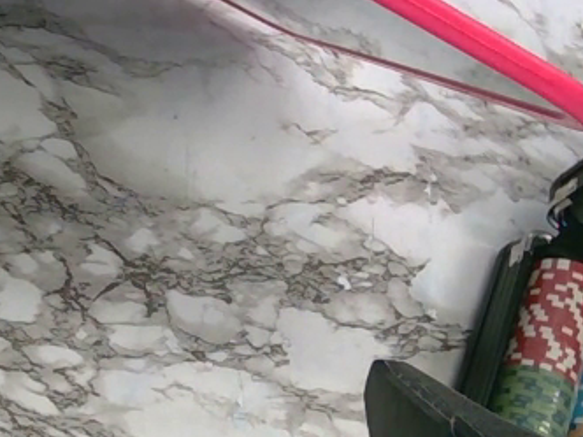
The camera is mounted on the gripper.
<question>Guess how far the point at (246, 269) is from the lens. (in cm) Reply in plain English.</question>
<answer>From where the picture was taken, the point at (246, 269) is about 39.1 cm away.</answer>
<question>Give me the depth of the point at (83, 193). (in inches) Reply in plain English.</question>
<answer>The distance from the camera to the point at (83, 193) is 14.4 in.</answer>
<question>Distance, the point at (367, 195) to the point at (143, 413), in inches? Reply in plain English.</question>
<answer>The real-world distance between the point at (367, 195) and the point at (143, 413) is approximately 7.1 in.</answer>
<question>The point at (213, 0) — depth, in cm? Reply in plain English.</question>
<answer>The camera sees the point at (213, 0) at a depth of 44.5 cm.</answer>
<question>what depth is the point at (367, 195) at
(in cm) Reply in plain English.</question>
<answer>In this image, the depth of the point at (367, 195) is roughly 44.2 cm.</answer>
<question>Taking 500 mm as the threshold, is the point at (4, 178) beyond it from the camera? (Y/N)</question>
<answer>N</answer>
